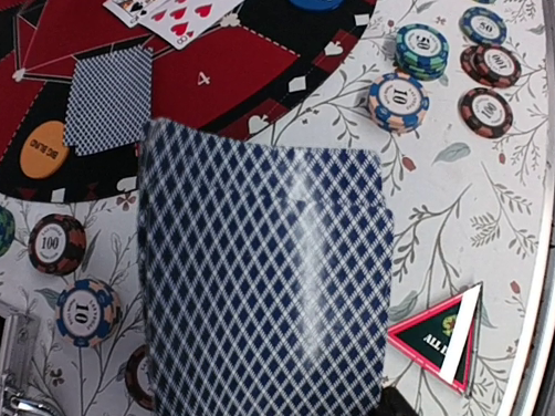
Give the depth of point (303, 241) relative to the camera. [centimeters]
7.1
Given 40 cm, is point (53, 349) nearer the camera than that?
yes
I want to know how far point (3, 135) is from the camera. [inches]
10.4
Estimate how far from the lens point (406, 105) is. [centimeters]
22.2
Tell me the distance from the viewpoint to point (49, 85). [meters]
0.274
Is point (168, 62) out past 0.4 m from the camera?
no
